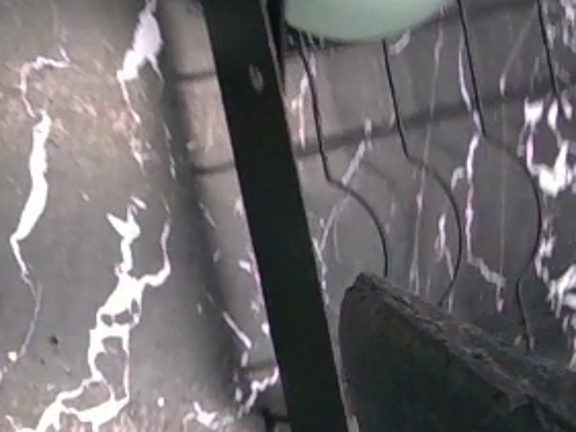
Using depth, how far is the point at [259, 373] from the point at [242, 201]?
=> 7.7 cm
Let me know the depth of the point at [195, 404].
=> 35.2 cm
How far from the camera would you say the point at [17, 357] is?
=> 32.1 cm
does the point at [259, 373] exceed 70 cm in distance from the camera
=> no
